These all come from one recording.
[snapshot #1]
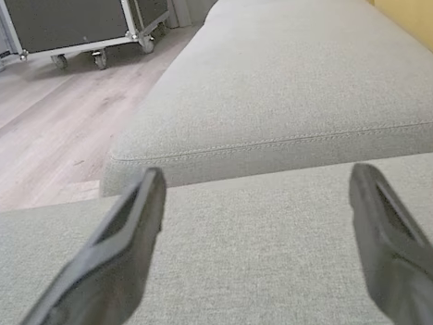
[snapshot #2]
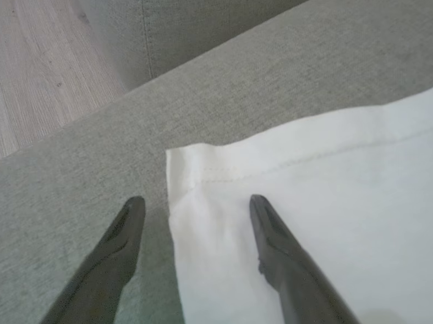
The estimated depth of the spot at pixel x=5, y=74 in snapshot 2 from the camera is 590 mm.
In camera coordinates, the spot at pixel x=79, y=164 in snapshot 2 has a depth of 122 mm.
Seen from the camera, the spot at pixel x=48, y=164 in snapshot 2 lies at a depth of 125 mm.
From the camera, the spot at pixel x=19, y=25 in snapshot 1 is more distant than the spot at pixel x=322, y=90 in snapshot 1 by 1997 mm.
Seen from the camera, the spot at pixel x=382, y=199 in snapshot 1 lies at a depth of 96 mm.
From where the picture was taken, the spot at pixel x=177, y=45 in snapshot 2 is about 277 mm away.
